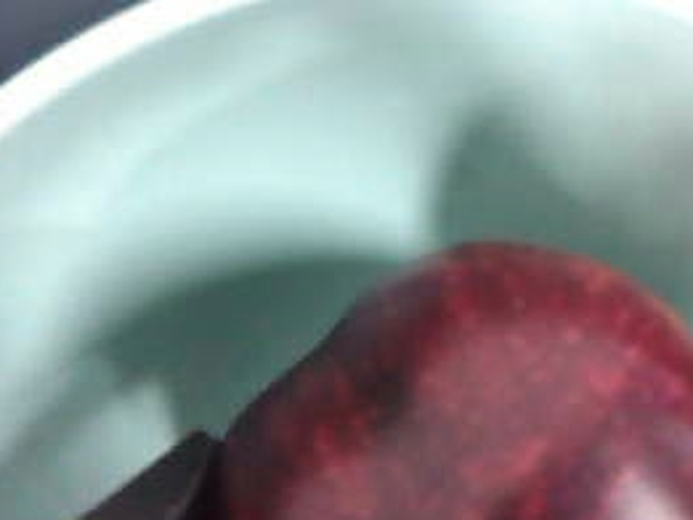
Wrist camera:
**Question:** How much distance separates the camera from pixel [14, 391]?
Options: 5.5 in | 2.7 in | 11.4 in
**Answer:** 5.5 in

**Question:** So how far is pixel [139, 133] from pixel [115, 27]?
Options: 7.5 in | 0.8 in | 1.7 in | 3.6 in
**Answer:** 0.8 in

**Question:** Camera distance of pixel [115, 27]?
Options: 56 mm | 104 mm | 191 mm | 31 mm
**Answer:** 104 mm

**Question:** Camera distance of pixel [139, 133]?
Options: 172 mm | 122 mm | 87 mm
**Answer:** 122 mm

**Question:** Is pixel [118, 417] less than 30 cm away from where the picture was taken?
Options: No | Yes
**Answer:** Yes

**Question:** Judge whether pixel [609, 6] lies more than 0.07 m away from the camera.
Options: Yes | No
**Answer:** Yes

